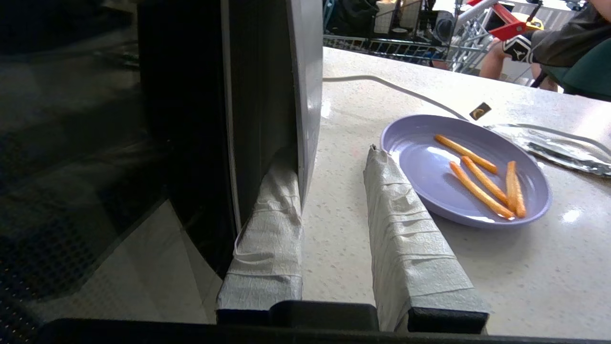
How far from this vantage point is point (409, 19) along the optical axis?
3.098 feet

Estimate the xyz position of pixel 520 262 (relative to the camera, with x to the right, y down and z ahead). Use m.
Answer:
(0.211, 0.087, 0.301)

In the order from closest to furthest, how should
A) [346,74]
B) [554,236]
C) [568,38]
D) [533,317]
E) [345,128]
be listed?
[533,317] → [554,236] → [345,128] → [346,74] → [568,38]

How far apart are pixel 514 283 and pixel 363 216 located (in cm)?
14.9

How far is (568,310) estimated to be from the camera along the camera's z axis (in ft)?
0.862

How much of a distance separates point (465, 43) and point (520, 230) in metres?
0.831

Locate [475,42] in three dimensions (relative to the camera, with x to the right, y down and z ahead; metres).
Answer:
(0.529, -0.412, 0.956)

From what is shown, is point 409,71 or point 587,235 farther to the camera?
point 409,71

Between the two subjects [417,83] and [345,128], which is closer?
[345,128]

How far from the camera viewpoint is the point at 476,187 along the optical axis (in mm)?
362

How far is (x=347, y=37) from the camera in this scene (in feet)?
3.265

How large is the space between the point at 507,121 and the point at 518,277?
31.9 centimetres

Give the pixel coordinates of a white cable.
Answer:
(396,87)

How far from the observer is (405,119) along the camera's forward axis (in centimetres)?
42.4

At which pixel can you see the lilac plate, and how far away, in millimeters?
(420,162), 397 millimeters

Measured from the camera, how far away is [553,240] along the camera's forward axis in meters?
0.327

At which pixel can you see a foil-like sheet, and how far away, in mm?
[548, 143], 460 mm

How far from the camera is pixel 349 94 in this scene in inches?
20.14

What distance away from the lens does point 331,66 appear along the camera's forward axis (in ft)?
1.894

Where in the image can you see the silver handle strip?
(305, 95)

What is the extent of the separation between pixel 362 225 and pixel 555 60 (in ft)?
6.060
